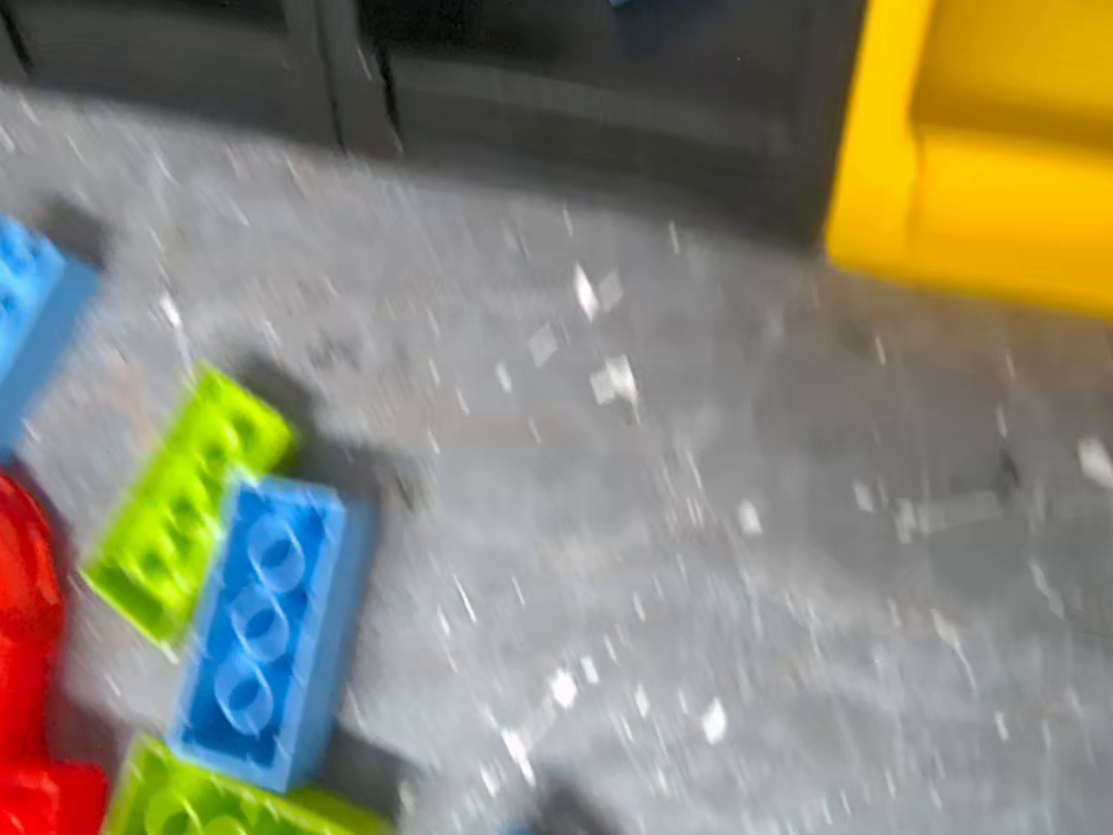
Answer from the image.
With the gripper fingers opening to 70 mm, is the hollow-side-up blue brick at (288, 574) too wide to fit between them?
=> no
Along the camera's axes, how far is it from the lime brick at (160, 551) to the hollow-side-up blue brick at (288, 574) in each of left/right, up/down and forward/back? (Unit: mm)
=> 43 to the right, 1 down, 27 back
